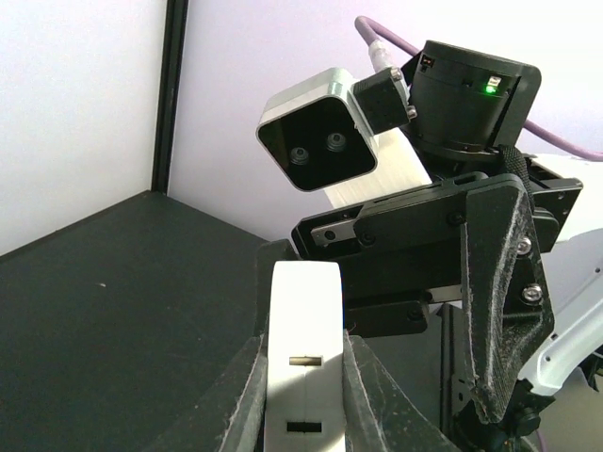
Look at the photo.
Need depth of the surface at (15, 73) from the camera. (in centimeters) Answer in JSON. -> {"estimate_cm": 51.0}
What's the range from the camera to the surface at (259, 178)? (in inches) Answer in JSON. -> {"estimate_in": 32.1}
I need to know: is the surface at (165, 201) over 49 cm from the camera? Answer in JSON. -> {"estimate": true}
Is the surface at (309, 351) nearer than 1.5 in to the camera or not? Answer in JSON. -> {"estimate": false}
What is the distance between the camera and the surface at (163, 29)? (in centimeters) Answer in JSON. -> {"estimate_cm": 73.9}
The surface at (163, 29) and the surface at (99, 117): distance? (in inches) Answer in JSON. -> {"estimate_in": 8.9}
